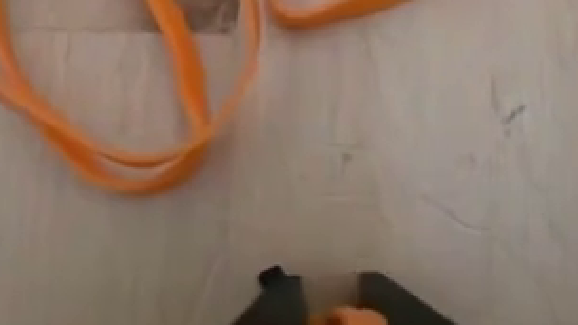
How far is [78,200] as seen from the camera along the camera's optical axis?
0.10m

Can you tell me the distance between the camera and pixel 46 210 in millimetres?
101

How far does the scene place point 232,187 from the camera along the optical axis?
10.1cm

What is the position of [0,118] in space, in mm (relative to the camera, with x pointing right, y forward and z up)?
(-48, 101, 7)

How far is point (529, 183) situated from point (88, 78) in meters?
0.07

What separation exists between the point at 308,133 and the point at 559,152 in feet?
0.14

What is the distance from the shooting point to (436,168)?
0.10 metres

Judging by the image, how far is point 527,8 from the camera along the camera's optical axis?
10.3 cm

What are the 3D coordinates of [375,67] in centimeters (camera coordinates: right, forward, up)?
(1.4, 10.3, 1.5)

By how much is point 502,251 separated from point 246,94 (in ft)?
0.16

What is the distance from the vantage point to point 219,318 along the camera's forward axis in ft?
0.33

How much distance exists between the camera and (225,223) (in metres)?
0.10

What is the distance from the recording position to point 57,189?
0.10 m

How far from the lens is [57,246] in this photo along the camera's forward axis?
10.1 cm

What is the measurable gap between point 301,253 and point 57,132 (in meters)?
0.04

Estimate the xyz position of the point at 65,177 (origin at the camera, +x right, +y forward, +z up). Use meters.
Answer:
(-0.037, 0.101, -0.003)

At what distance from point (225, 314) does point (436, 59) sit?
0.179 feet

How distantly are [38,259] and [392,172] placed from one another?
60mm
